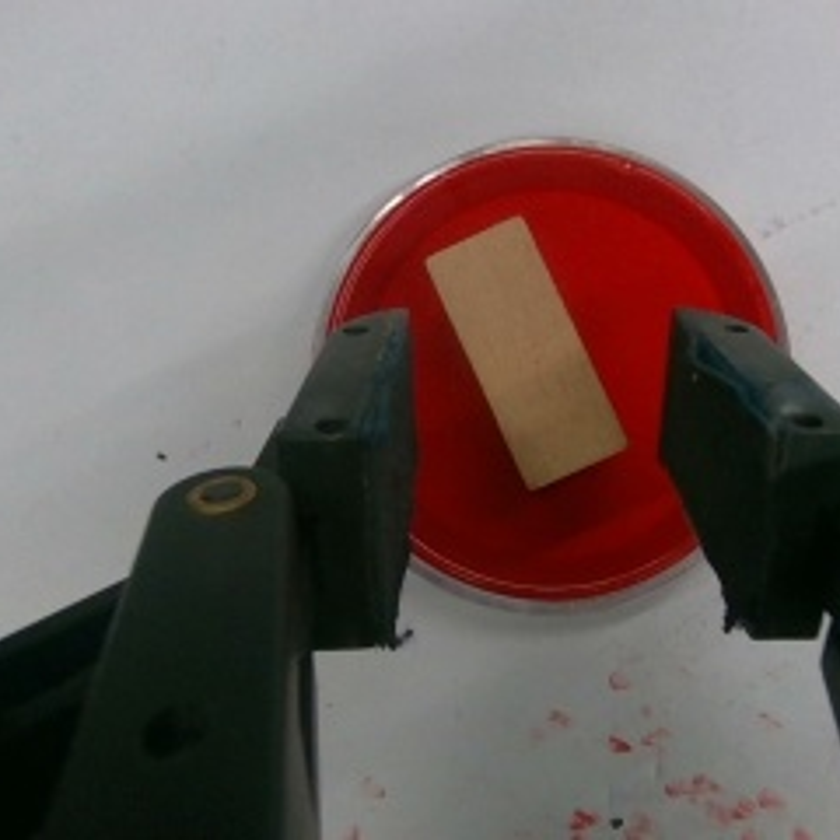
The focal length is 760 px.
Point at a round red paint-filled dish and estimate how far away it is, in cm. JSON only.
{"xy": [575, 540], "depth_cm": 12.7}
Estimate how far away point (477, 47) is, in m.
0.146
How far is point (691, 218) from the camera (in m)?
0.127
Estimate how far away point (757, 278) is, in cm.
12.6
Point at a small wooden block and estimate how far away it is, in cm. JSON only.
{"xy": [491, 281], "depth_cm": 11.4}
